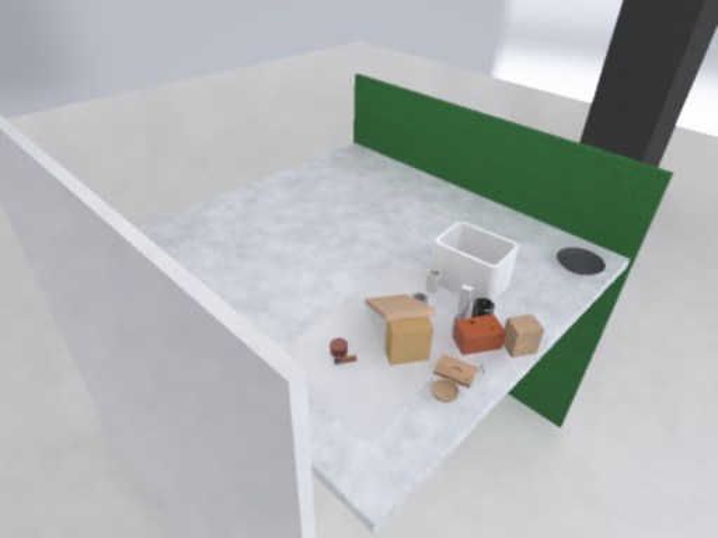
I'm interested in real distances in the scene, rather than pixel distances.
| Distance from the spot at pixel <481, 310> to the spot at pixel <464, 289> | 6 cm |
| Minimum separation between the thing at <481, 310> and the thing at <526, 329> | 6 cm |
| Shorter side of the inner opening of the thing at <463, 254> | 12 cm |
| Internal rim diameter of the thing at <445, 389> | 5 cm |
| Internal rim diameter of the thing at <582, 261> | 13 cm |
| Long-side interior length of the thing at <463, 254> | 16 cm |
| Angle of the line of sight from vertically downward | 53 degrees |
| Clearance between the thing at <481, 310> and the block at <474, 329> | 2 cm |
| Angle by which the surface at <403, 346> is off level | 90 degrees |
